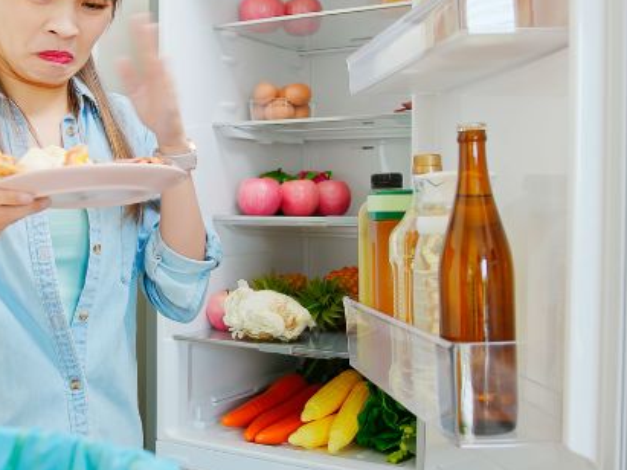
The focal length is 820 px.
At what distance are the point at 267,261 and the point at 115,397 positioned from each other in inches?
35.3

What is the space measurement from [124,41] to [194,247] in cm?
91

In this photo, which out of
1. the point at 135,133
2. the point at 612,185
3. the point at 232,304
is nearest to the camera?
the point at 612,185

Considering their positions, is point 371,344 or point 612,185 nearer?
point 612,185

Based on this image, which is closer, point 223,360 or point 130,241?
point 130,241

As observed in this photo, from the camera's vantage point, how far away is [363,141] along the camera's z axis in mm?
2048

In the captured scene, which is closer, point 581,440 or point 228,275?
point 581,440

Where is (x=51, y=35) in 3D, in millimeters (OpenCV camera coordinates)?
(-345, -263, 1050)

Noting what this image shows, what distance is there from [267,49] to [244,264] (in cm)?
54

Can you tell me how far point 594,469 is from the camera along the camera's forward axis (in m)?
0.77

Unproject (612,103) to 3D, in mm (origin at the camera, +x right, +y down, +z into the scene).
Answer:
(251, -112, 734)

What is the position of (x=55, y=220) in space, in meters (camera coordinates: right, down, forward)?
(-0.37, -0.02, 1.14)

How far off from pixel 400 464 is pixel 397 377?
2.24ft

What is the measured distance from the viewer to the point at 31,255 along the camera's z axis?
3.53ft

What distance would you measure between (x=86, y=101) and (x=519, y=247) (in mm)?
688

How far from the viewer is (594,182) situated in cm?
74

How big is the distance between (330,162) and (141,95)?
1.08 metres

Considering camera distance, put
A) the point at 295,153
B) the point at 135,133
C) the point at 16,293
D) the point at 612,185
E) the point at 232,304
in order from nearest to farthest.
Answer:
the point at 612,185 → the point at 16,293 → the point at 135,133 → the point at 232,304 → the point at 295,153

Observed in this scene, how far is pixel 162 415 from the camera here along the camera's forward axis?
1.73m

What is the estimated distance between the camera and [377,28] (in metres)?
1.93

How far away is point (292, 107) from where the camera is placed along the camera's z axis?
6.28 feet

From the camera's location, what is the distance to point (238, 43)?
1948 millimetres

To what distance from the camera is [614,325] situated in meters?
0.73
